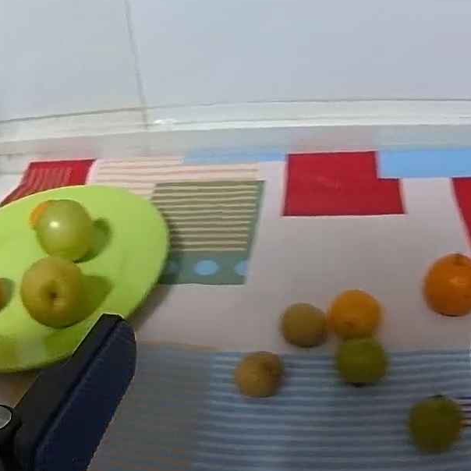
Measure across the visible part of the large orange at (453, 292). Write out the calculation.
Actual span ≈ 4.0 cm
Endpoints: (453, 254), (453, 316)
Span in the image = 316 - 254 = 62 px
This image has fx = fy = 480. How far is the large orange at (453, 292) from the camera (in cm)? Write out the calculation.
Depth = focal length × actual span / span in the image = 480 × 4.0 / 62 = 31.0 cm
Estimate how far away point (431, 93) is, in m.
0.456
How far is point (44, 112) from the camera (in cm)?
48.1
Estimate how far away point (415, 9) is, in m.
0.413
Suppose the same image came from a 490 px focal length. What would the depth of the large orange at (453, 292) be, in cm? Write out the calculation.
Depth = focal length × actual span / span in the image = 490 × 4.0 / 62 = 31.6 cm
